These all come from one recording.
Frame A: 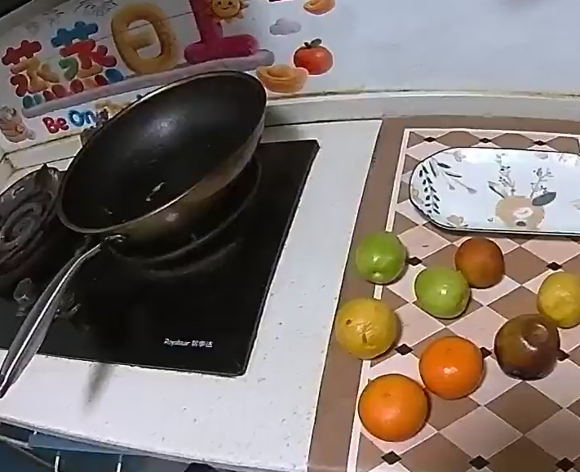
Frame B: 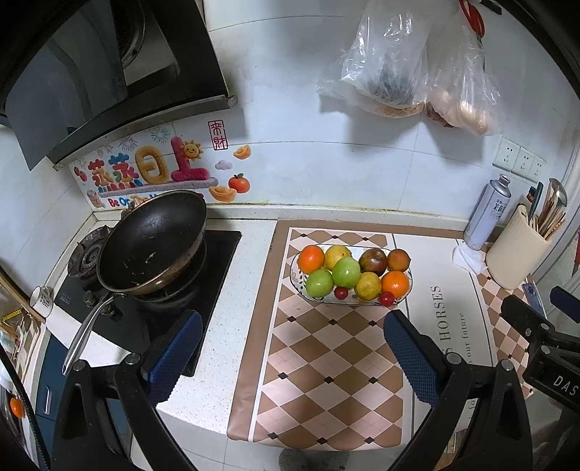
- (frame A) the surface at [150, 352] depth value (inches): 23.5
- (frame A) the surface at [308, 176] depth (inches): 29.2
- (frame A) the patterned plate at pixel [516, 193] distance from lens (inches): 23.8
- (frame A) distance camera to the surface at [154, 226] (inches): 22.0
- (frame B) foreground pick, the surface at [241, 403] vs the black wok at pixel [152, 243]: surface at [241, 403]
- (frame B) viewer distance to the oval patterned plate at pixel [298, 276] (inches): 19.2
